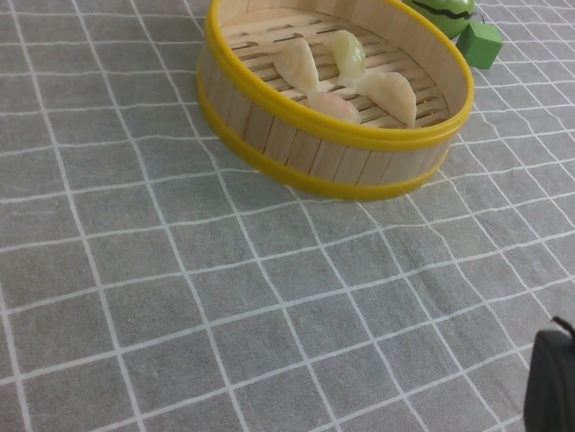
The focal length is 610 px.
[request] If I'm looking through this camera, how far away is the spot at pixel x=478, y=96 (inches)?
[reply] 24.1 in
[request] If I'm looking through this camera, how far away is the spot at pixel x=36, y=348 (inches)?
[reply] 13.0 in
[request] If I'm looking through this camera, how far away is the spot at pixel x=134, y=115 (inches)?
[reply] 18.3 in
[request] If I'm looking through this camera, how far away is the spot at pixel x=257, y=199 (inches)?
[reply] 17.3 in
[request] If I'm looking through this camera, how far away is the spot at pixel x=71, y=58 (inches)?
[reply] 19.2 in
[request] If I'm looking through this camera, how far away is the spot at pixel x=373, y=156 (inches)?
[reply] 17.0 in
